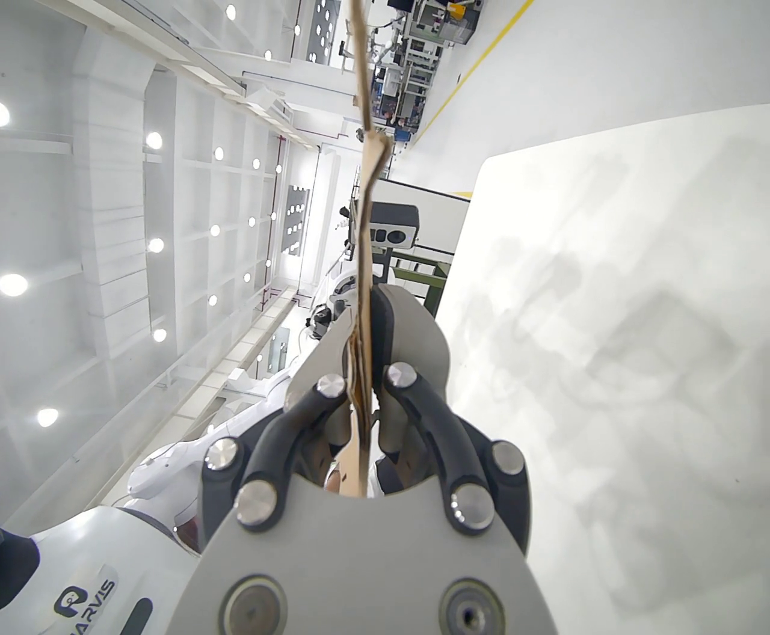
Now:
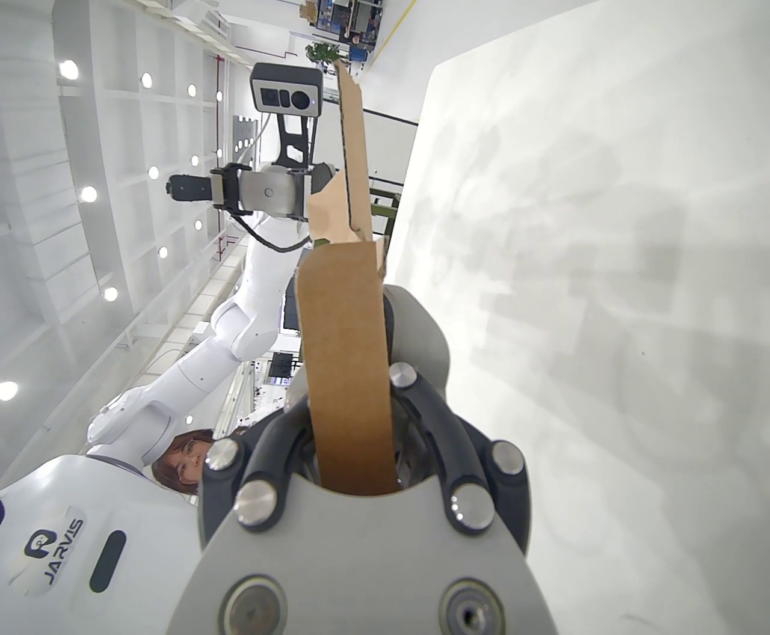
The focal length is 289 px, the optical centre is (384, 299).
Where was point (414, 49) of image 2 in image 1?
[454, 131]
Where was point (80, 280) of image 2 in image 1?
[135, 320]
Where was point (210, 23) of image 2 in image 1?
[276, 109]
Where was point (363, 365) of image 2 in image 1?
moved
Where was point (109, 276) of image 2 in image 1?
[162, 319]
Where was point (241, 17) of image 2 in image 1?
[303, 105]
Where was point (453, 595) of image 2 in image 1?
on the gripper
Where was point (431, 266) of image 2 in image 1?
[484, 344]
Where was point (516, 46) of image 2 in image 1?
[574, 150]
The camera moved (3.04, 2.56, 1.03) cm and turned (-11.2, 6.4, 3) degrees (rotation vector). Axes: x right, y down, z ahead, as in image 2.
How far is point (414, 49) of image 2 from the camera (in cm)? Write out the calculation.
Match in image 1: (454, 131)
Lens distortion: too large to triangulate
Depth by eye ≈ 266.2 cm
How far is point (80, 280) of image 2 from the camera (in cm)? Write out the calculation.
Match in image 1: (135, 320)
Lens distortion: too large to triangulate
Depth by eye ≈ 374.3 cm
